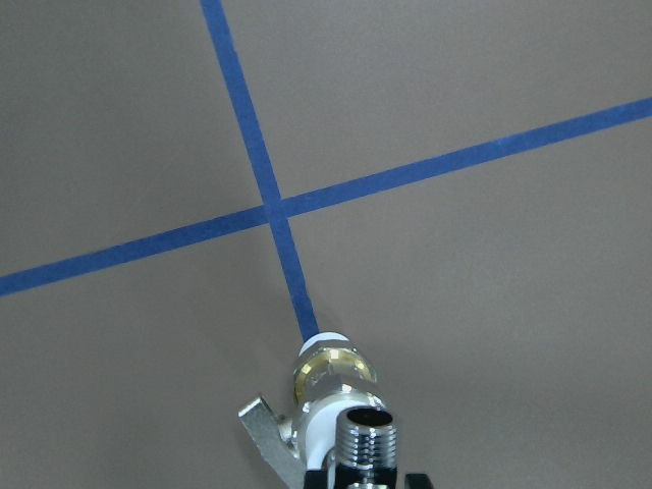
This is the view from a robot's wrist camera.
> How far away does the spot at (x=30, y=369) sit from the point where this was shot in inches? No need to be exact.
Approx. 10 inches
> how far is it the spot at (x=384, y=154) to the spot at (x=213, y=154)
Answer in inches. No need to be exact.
Approx. 3 inches
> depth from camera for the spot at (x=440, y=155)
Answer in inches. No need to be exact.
Approx. 10 inches
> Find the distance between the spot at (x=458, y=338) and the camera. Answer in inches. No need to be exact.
Approx. 10 inches
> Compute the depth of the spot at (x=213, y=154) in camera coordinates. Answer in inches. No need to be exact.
Approx. 10 inches
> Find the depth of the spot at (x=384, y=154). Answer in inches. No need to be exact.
Approx. 10 inches
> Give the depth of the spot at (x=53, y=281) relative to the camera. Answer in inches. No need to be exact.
Approx. 10 inches
